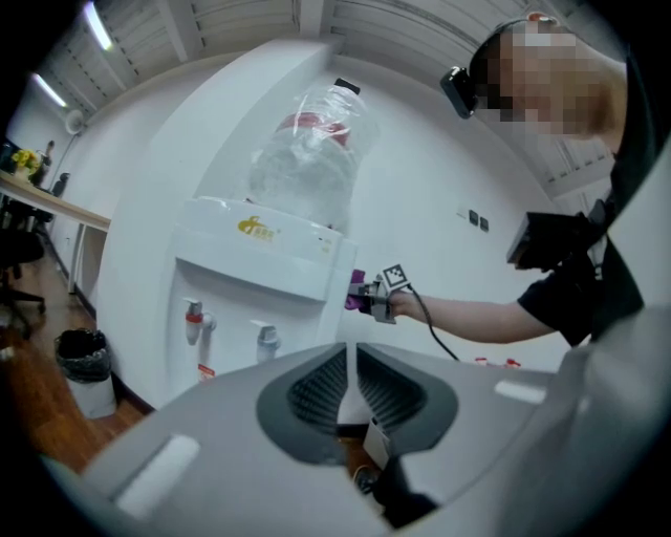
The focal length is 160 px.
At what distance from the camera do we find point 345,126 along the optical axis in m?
0.28

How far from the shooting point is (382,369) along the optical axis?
0.08 metres

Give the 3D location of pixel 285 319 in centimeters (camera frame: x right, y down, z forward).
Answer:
(-8.4, 7.9, 21.9)

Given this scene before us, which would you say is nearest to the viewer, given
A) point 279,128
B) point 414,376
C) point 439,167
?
point 414,376

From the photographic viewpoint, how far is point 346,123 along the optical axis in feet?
0.94

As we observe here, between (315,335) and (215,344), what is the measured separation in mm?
169

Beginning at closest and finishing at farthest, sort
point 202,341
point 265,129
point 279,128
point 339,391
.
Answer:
point 339,391, point 202,341, point 279,128, point 265,129

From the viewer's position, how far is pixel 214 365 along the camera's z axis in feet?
0.64

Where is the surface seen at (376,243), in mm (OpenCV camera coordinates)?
(149, -96, 666)

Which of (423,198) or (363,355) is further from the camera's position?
(423,198)

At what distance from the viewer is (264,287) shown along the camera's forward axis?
214 mm

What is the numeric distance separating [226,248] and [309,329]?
165 mm

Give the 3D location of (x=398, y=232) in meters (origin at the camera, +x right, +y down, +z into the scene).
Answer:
(0.260, -0.156, 0.692)

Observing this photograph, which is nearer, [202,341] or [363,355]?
[363,355]

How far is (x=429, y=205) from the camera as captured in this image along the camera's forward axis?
2.446 feet

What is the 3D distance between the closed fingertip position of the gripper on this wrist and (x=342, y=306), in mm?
107

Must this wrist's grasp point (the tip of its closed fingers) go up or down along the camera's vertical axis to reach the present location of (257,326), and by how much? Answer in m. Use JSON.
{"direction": "down", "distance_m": 0.039}

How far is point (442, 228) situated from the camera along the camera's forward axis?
0.75 metres

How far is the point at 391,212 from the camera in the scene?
69.6cm

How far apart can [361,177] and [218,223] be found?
673 millimetres

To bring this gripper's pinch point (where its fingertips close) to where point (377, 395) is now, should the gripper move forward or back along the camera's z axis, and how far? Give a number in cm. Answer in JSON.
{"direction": "back", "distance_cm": 2.9}

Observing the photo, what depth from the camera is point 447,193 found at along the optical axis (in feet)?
2.58

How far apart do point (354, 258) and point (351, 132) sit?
30.8 cm

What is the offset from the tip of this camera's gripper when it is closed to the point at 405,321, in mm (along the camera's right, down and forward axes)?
(267, 189, 532)

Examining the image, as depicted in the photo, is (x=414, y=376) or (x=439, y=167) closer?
(x=414, y=376)

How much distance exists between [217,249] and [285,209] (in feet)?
0.47

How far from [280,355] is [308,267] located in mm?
141
